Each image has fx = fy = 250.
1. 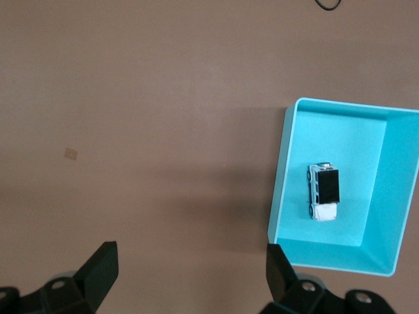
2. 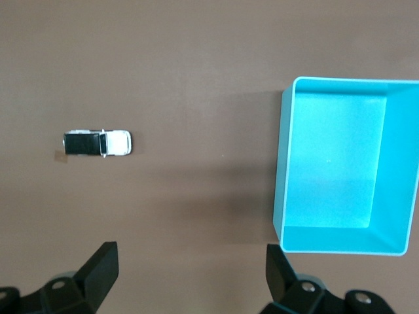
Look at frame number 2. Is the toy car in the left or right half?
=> left
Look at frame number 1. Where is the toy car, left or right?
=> right
